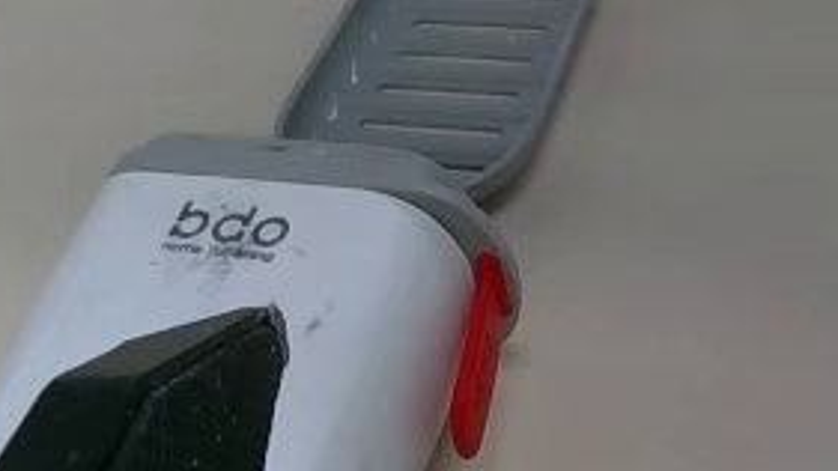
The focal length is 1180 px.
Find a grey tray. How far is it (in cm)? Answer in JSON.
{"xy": [442, 61], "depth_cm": 26.1}
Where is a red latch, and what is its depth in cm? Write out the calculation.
Pixel: (475, 386)
Opposite edges: (463, 457), (498, 260)
Size in the image = sqrt((498 - 463)^2 + (457 - 260)^2) = 200 px
True size: about 3.3 cm
Distance from the camera = focal length * true size / size in the image = 1180 * 3.3 / 200 = 19.5 cm
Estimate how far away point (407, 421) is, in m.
0.17
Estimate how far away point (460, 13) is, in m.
0.27
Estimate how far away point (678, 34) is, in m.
0.27
